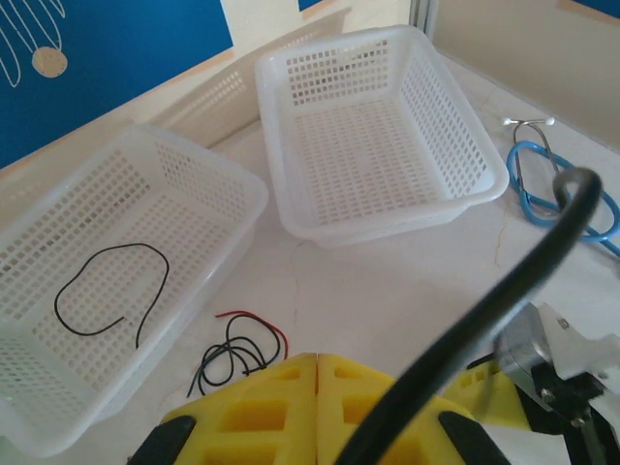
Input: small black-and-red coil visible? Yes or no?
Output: yes
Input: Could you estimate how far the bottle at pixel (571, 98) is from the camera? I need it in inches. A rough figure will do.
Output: I can't see the bottle here.
